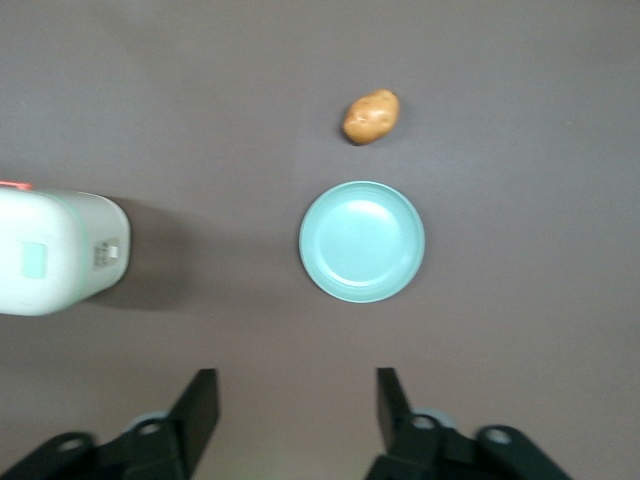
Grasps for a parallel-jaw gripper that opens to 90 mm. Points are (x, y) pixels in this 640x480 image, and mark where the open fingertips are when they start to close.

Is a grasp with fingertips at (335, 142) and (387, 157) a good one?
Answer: No

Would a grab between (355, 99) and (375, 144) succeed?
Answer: Yes

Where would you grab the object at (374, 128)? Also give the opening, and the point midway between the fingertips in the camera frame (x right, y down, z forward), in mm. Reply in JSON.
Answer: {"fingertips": [[359, 94], [383, 144]], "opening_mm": 86, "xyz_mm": [74, -190, 604]}

